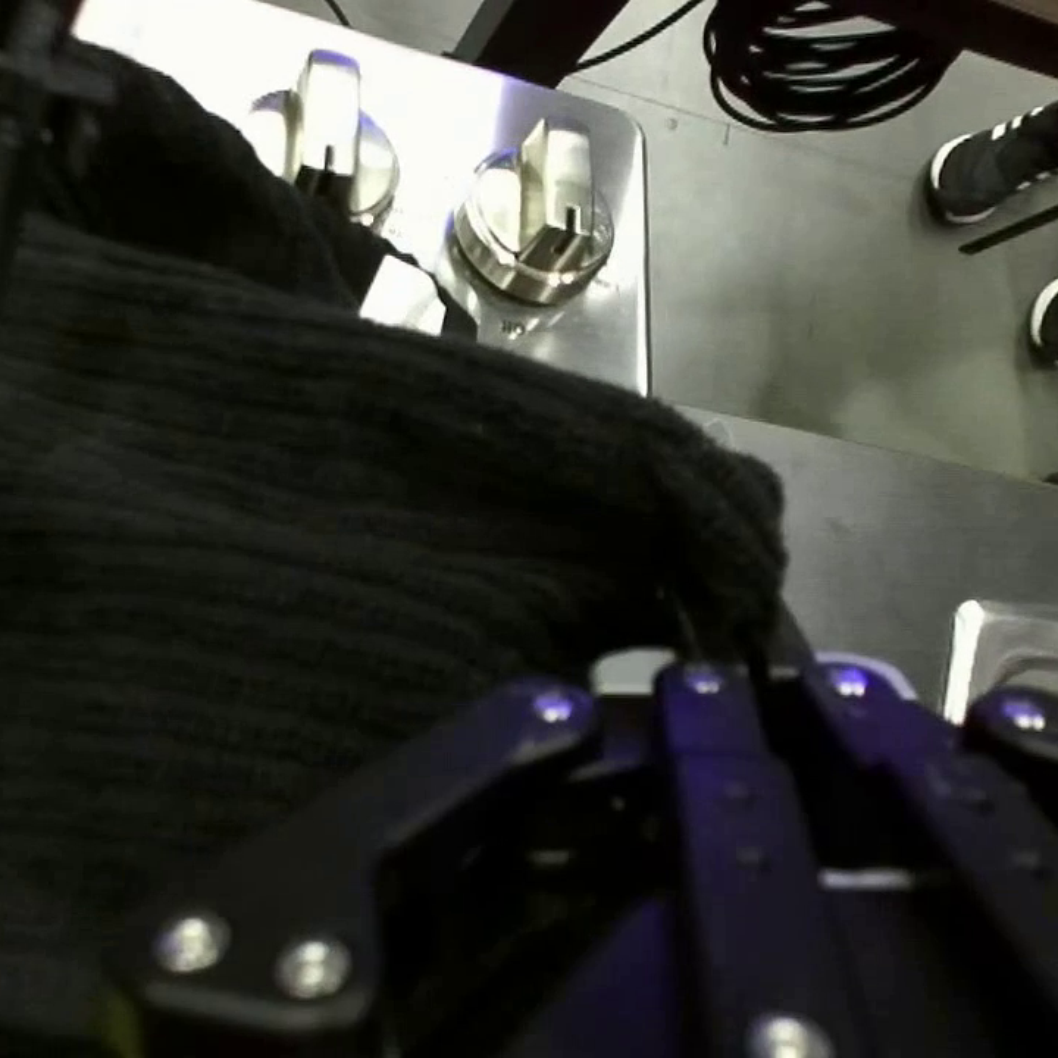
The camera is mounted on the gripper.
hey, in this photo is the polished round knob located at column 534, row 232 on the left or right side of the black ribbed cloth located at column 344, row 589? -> Right
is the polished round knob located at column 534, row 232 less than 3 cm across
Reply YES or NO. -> NO
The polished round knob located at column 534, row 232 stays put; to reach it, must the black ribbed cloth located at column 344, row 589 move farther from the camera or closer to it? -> Farther
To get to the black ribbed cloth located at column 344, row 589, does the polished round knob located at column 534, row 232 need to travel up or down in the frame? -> Down
